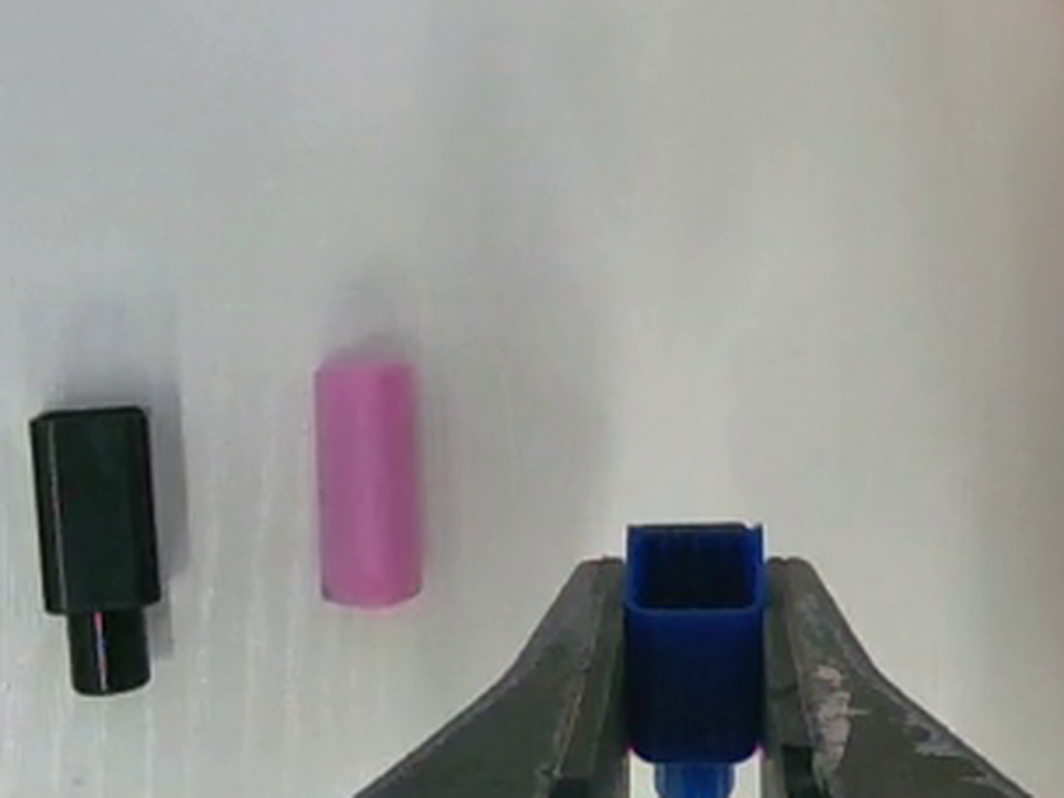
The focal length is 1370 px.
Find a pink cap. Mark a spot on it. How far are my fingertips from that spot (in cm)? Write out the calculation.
Where the fingertips would meet: at (695, 590), depth ≈ 14.9 cm
Pink cap: at (365, 397), depth ≈ 17.1 cm
Ahead = object depth − fingertip depth = 17.1 − 14.9 = 2.2 cm
Right of the fingertips ≈ -4.2 cm
Down from the fingertips ≈ -2.1 cm
Distance = √(ahead² + right² + down²) = √(2.2² + (-4.2)² + (-2.1)²) = 5.2 cm
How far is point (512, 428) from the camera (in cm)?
18.4
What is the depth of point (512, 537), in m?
0.18
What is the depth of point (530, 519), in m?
0.19
